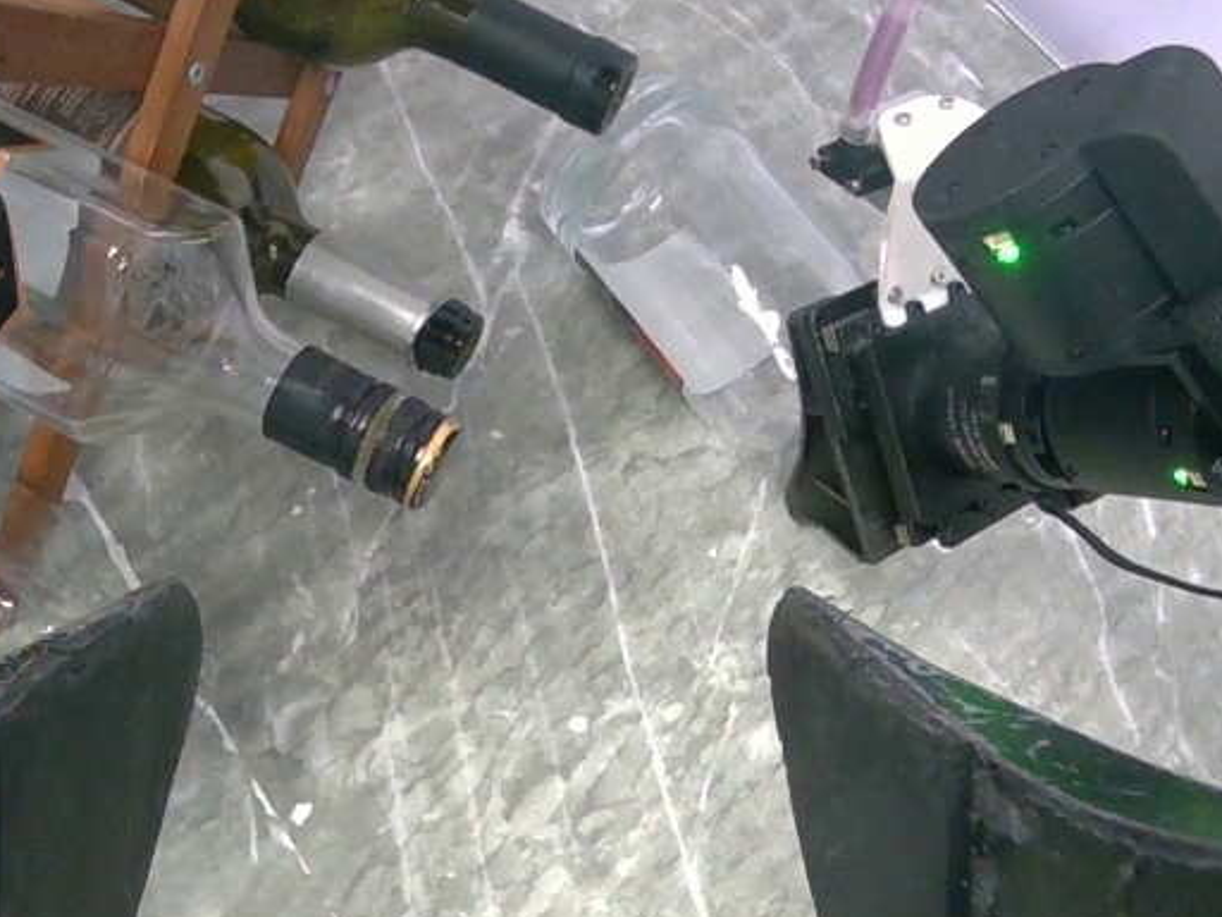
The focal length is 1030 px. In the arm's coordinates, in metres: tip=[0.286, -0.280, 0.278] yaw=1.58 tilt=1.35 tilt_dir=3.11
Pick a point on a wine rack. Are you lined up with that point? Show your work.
Wine rack: pixel (22, 25)
Spot straight below the gripper: (381, 837)
Error right in the picture ≈ -0.112 m
Error up in the picture ≈ 0.161 m
Picture right, in the arm's axes = (cos(yaw), sin(yaw)) = (cos(1.58), sin(1.58)) = (-0.009, 1.000)
Picture up, in the arm's axes = (-sin(yaw), cos(yaw)) = (-1.000, -0.009)
Move = error right × picture right + error up × picture up = -0.112 × (-0.009, 1.000) + 0.161 × (-1.000, -0.009) = (-0.160, -0.113) m
Goal = tip + move = (0.286, -0.280) + (-0.160, -0.113) = (0.126, -0.393) m
Distance to move = √((-0.160)² + (-0.113)²) = 0.196 m
Lined up (within 0.02 m)? 0.196 ≥ 0.02, so no
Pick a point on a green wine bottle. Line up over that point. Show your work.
Green wine bottle: pixel (232, 168)
Spot straight below the gripper: (381, 837)
Error right in the picture ≈ -0.075 m
Error up in the picture ≈ 0.216 m
Picture right, in the arm's axes = (cos(yaw), sin(yaw)) = (cos(1.58), sin(1.58)) = (-0.009, 1.000)
Picture up, in the arm's axes = (-sin(yaw), cos(yaw)) = (-1.000, -0.009)
Move = error right × picture right + error up × picture up = -0.075 × (-0.009, 1.000) + 0.216 × (-1.000, -0.009) = (-0.215, -0.077) m
Goal = tip + move = (0.286, -0.280) + (-0.215, -0.077) = (0.071, -0.357) m
Distance to move = √((-0.215)² + (-0.077)²) = 0.228 m
Lined up already (within 0.02 m)? 0.228 ≥ 0.02, so no
